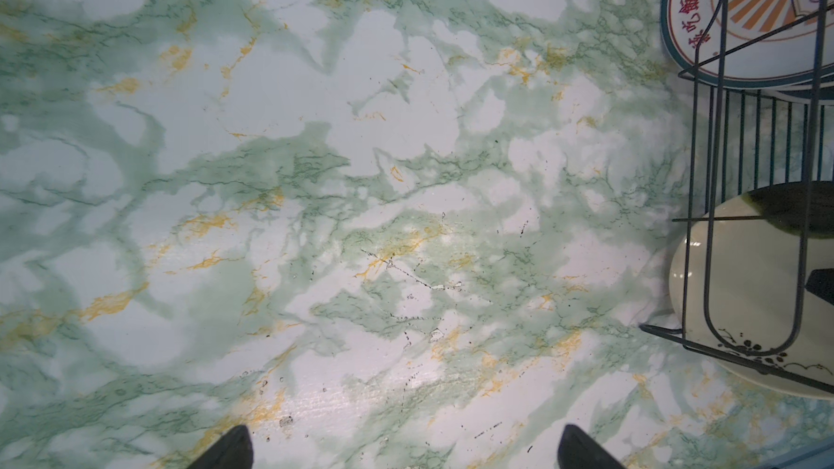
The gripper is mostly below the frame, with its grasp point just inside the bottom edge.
The cream plate at (754, 247) closer than 20 cm to the fingertips?

no

